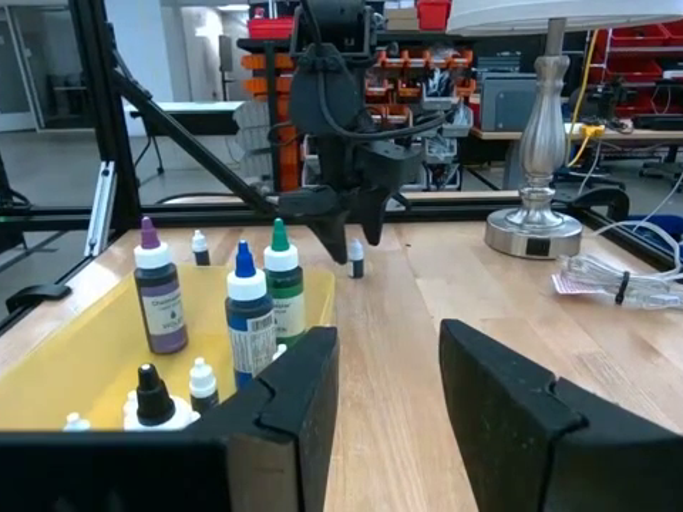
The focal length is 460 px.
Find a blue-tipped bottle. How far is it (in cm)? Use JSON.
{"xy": [249, 303], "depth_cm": 31.7}
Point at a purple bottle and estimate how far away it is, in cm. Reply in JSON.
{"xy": [154, 275], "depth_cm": 37.4}
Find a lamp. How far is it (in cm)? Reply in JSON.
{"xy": [531, 232], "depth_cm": 59.3}
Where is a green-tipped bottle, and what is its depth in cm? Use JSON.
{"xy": [281, 255], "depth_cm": 36.3}
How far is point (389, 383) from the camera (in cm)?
36.7
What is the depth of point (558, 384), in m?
0.07
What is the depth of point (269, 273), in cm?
36.6
